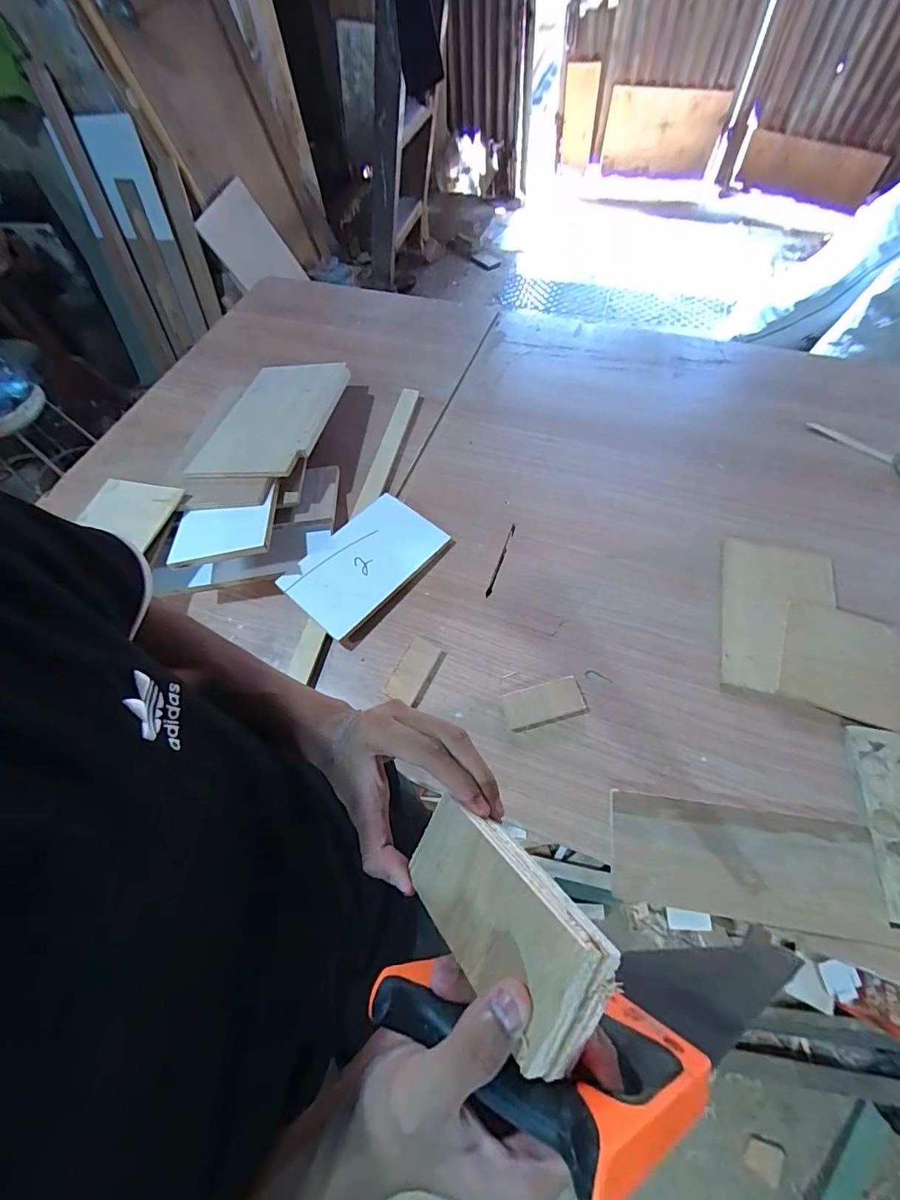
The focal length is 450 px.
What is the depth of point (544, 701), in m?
0.706
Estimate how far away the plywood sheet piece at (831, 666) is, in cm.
70.2
